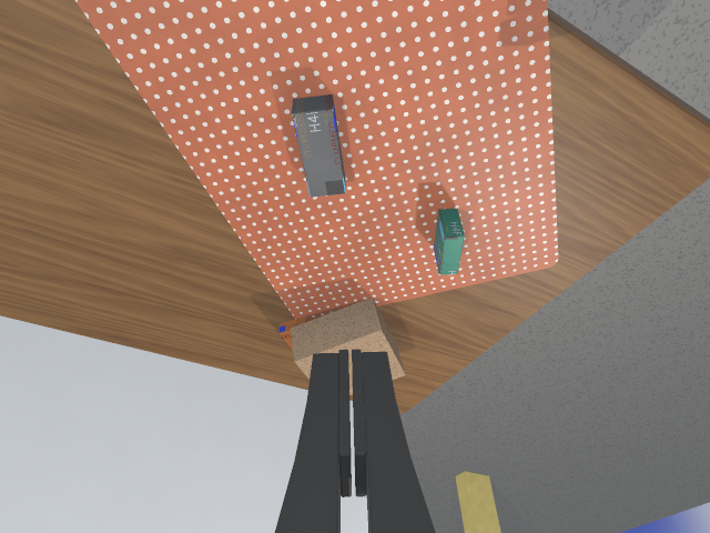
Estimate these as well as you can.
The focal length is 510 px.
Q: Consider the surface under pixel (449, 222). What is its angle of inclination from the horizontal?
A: 90°
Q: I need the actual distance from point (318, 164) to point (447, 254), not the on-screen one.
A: 14.9 cm
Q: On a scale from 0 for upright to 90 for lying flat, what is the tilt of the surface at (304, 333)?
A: 0°
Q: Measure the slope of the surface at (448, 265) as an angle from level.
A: 0°
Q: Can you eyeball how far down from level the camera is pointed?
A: 43°
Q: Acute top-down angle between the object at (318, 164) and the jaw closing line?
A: 84°
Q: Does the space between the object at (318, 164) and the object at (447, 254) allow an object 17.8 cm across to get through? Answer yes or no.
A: no
